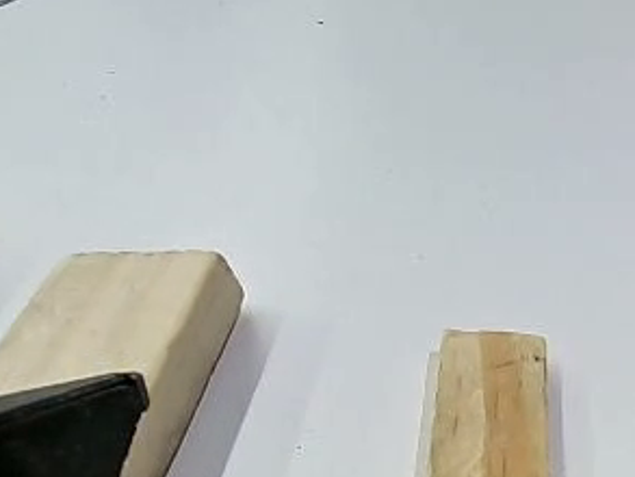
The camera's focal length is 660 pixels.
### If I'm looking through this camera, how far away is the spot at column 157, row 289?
5.8 in

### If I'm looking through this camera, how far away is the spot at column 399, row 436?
5.5 in

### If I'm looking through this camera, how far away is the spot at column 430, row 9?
10.9 in

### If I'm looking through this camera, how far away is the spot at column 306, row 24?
10.7 in

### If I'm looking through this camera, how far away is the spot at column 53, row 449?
3.2 in

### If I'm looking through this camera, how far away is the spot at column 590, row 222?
7.3 in

